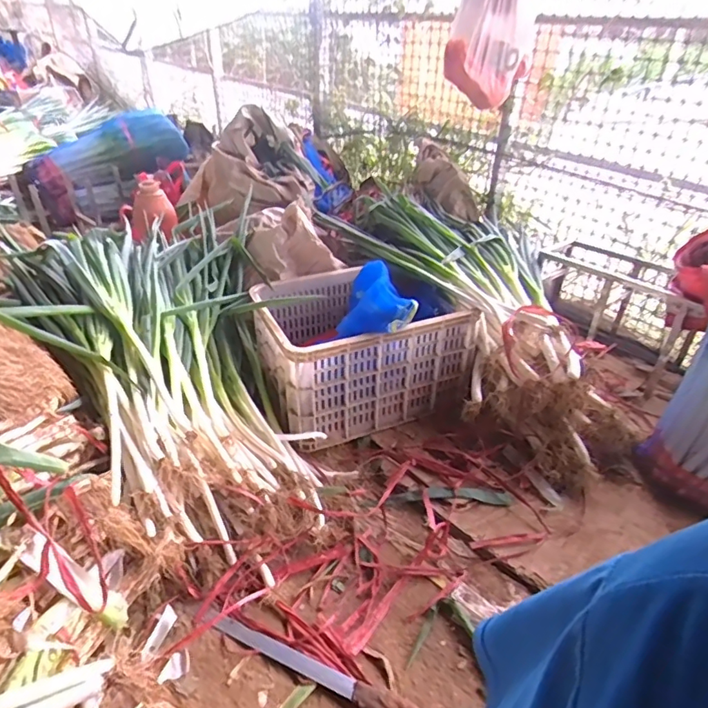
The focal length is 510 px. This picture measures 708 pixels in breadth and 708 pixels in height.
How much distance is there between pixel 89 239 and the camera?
127.2 cm

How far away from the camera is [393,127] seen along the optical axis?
7.753ft

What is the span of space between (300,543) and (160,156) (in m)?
2.182

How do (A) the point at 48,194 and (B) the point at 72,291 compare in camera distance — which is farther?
(A) the point at 48,194

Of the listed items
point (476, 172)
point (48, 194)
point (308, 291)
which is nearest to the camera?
point (308, 291)

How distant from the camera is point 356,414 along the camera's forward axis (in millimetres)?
1261

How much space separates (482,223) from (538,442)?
3.286 feet

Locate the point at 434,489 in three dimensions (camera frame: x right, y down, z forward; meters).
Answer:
(0.183, 0.307, 1.143)

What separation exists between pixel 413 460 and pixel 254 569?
0.436 metres

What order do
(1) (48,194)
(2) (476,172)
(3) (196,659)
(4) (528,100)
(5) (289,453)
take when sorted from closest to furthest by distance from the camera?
(3) (196,659)
(5) (289,453)
(4) (528,100)
(2) (476,172)
(1) (48,194)

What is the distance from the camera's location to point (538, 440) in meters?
1.222

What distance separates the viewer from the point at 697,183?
1.530 m

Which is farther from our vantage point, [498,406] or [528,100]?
[528,100]

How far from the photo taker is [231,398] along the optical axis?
3.990 feet

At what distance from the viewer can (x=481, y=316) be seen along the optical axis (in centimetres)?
131.2

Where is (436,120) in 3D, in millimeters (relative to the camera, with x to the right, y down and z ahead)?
(359, -1011, 2189)

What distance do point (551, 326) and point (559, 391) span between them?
0.156m

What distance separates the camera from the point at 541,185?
190.8 cm

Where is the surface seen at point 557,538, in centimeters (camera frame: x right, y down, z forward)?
(43.4, 39.3, 108.0)

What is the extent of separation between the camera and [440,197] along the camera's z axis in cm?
213.2

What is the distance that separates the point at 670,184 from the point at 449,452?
111.6cm

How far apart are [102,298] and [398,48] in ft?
5.626

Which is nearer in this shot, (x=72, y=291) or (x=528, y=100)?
(x=72, y=291)
